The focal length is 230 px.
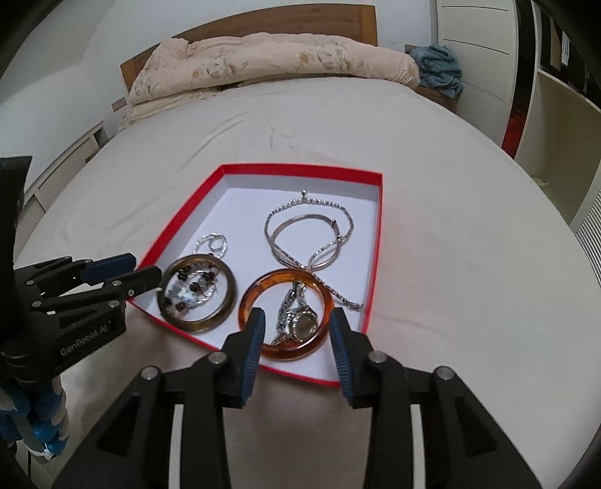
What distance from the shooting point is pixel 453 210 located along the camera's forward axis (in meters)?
0.235

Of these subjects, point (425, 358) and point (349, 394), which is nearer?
point (349, 394)

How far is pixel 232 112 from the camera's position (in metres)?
0.593

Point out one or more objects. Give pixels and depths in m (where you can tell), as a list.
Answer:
- silver watch [304, 325]: 0.167 m
- translucent amber bangle [251, 290]
- dark brown glossy bangle [229, 297]
- white floor [432, 251]: 0.202 m

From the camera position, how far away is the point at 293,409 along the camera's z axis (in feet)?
0.430

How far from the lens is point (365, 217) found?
230 millimetres

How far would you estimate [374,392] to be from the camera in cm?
6.5

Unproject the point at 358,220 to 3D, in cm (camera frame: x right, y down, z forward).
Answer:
(6.2, -3.3, 23.0)

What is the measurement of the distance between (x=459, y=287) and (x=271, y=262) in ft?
0.586

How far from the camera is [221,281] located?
0.205 metres

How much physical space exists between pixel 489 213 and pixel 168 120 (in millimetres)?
1059

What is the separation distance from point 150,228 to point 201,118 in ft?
1.771

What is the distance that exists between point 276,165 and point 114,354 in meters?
0.277

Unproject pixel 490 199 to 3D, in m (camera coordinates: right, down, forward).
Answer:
(0.284, -0.079, 0.244)

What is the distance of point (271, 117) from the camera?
0.501 meters

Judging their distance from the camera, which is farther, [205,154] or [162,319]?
[205,154]

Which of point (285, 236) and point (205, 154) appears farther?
point (205, 154)

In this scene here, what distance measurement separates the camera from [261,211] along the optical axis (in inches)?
10.15
